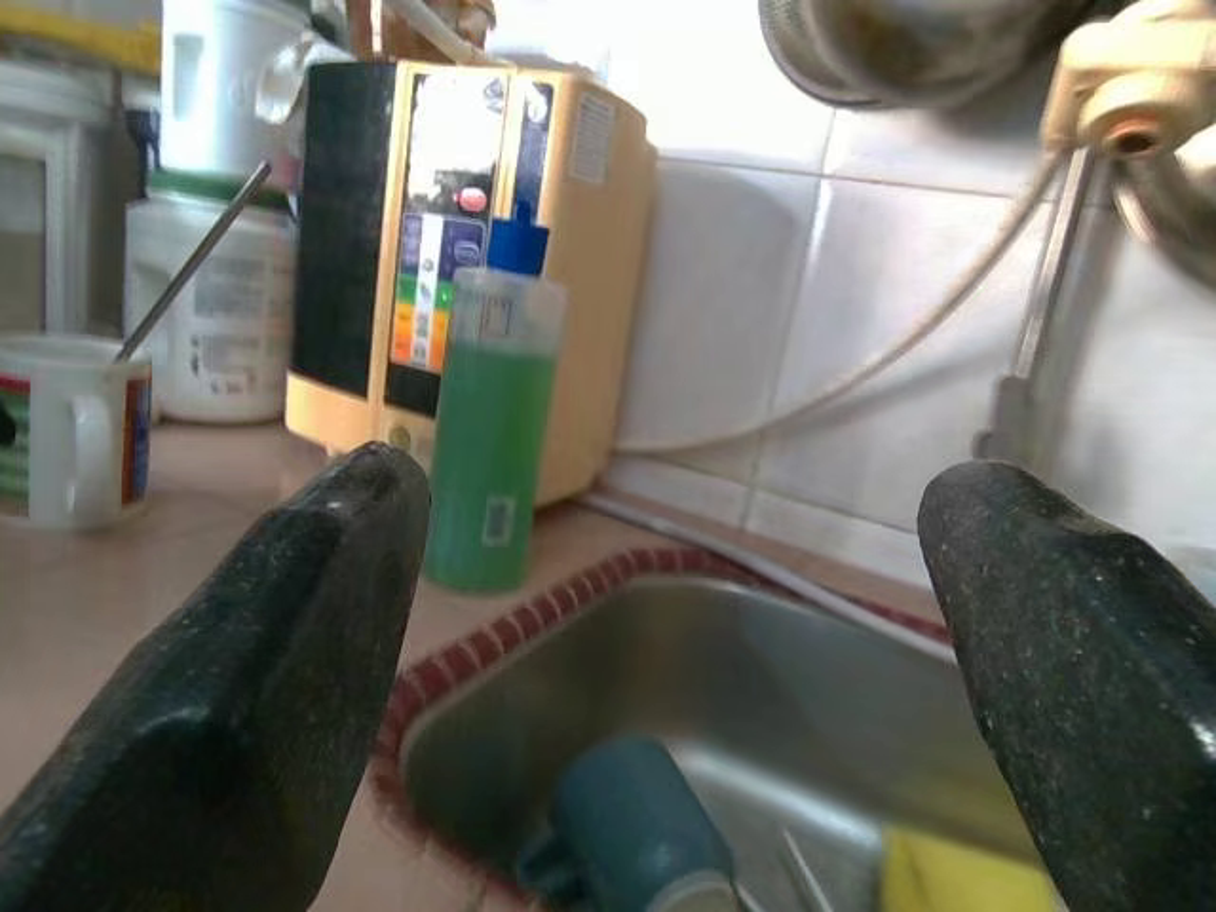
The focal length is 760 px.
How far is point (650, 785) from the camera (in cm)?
42.4
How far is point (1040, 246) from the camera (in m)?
0.486
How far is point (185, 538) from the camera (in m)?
0.420
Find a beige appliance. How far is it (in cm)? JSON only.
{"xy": [593, 238], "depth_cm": 49.8}
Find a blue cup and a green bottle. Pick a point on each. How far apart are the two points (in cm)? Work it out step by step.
Blue cup: at (637, 829), depth ~ 39.9 cm
Green bottle: at (491, 428), depth ~ 39.4 cm
Offset across the image ~ 22.4 cm
Depth offset = 39.9 - 39.4 = 0.5 cm
Total distance = sqrt(offset across the image**2 + depth offset**2) = sqrt(22.4**2 + 0.5**2) = 22.4 cm
